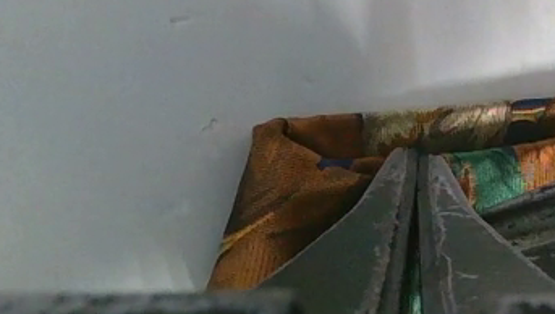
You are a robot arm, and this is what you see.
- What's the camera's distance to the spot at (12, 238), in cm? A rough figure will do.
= 12
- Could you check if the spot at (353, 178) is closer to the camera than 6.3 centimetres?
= no
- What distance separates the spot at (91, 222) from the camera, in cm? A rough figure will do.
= 13
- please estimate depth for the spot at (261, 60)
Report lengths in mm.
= 140
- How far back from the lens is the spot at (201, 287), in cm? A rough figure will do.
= 14
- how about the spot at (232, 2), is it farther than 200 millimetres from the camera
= no
